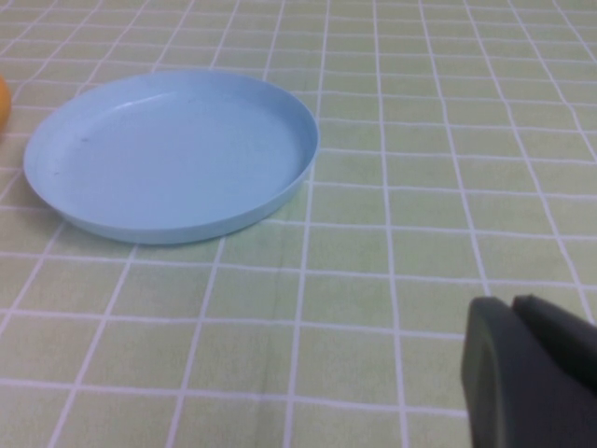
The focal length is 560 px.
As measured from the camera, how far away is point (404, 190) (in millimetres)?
358

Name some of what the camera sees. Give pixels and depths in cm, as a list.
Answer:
- light blue plate (167, 148): 38.0 cm

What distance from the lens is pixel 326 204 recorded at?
346mm

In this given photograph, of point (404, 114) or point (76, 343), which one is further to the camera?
point (404, 114)

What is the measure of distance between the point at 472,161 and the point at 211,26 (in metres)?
0.287

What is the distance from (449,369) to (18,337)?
20.4 cm

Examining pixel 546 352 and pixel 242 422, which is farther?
pixel 242 422

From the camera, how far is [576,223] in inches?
13.35

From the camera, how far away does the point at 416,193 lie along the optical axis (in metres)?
0.355

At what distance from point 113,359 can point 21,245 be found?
101 mm

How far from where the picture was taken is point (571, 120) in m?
0.421

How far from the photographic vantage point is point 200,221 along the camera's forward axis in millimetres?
328

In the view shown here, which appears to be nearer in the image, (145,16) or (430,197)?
(430,197)

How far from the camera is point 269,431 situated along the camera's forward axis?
0.777 feet

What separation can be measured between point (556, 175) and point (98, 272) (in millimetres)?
293

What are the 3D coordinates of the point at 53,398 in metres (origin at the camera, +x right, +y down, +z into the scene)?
(-0.103, 0.073, 0.247)

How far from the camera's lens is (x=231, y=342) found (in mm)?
270

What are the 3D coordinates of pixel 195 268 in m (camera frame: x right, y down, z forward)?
(-0.052, 0.021, 0.305)
